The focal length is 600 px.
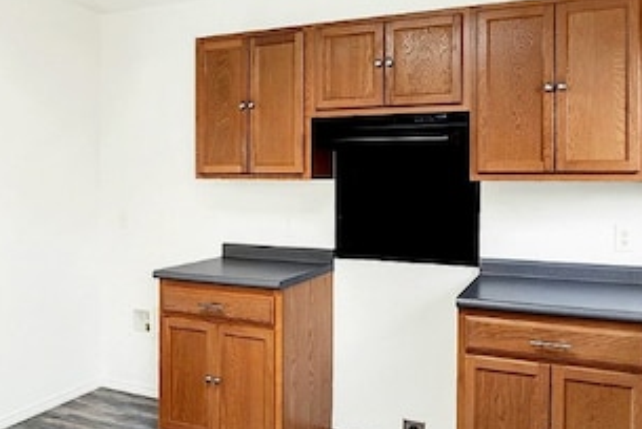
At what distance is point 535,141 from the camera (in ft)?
8.36

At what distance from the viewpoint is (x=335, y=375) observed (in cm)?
338

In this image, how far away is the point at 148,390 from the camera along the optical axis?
13.0 ft

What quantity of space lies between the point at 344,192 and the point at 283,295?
698mm

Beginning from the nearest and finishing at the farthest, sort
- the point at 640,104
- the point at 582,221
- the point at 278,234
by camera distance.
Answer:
the point at 640,104 < the point at 582,221 < the point at 278,234

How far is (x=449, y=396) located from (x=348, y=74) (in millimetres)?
1695

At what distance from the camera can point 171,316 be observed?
3.09 m

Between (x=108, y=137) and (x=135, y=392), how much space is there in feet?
5.56

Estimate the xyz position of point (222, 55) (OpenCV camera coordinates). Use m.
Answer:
(-0.52, -0.84, 3.13)

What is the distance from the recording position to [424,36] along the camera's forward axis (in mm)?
2711

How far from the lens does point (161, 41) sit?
12.4ft

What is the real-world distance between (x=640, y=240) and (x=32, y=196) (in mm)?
3290

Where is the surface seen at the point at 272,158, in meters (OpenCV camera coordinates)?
(-0.25, -0.29, 3.05)

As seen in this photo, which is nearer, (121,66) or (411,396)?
(411,396)

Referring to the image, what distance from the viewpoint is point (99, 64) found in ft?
13.2

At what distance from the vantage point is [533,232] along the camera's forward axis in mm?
2896

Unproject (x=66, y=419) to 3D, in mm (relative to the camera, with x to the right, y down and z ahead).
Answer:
(-1498, 1195, 3602)

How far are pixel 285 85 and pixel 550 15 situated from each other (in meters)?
1.26

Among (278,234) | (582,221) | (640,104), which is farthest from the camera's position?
(278,234)

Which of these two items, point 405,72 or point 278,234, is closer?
point 405,72

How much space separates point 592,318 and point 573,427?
421 mm

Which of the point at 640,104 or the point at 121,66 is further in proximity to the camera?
the point at 121,66

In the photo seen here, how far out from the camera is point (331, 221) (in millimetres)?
3325
